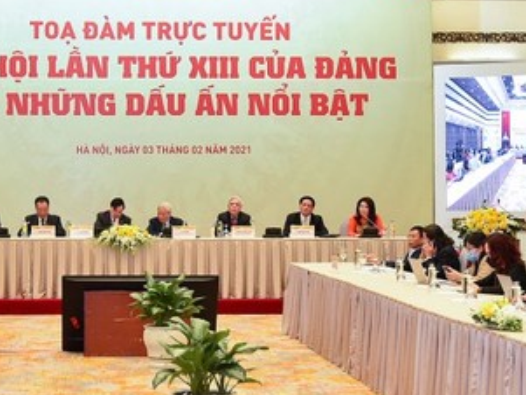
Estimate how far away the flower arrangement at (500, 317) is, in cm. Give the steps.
Endpoints: (470, 310), (524, 320)
True span ≈ 25.1 cm
Span in the image = √((524 − 470)² + (320 − 310)²) = 55 px
Focal length ≈ 1320 px
Distance = focal length × true span / span in the image = 1320 × 25.1 / 55 = 602.4 cm
